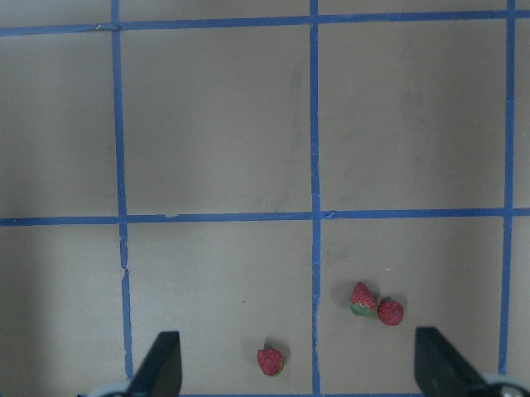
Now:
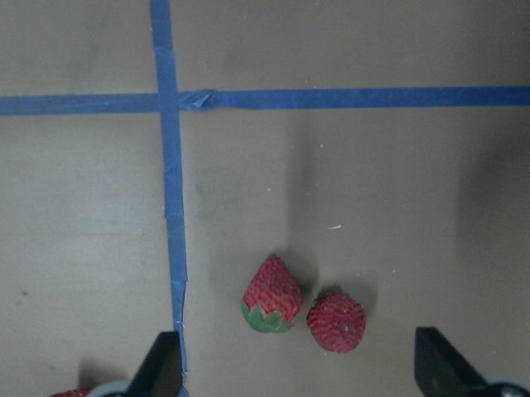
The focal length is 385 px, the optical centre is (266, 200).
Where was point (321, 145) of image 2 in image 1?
[381, 233]
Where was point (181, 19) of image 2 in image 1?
[323, 183]
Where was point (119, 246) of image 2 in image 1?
[290, 278]
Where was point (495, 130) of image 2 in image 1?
[454, 227]
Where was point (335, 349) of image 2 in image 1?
[391, 323]
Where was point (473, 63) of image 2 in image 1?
[442, 200]
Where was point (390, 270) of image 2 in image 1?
[413, 289]
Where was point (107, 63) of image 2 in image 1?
[291, 200]
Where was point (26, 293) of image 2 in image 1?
[244, 301]
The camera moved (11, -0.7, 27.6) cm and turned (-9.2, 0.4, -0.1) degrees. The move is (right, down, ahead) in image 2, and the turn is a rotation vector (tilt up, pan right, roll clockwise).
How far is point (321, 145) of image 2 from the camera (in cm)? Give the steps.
Same point in image 1: (381, 233)
Lens distortion: small
With the camera's turn undone = (381, 233) rotated by (9.2, -0.4, 0.1) degrees = (378, 171)
Parallax in x = 378 - 321 = 57 px
Pixels from centre = 378 - 266 = 112 px
Depth = (focal length * move right - pixels from centre * move ahead) / parallax = (385 * 11 - 112 * 27.6) / 57 = (4235 - 3091.2) / 57 = 1143.8 / 57 = 20.1 cm
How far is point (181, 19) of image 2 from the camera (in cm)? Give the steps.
Same point in image 1: (323, 183)
Lens distortion: small
With the camera's turn undone = (323, 183) rotated by (9.2, -0.4, 0.1) degrees = (321, 120)
Parallax in x = 321 - 181 = 140 px
Pixels from centre = 321 - 266 = 55 px
Depth = (focal length * move right - pixels from centre * move ahead) / parallax = (385 * 11 - 55 * 27.6) / 140 = (4235 - 1518) / 140 = 2717 / 140 = 19.4 cm
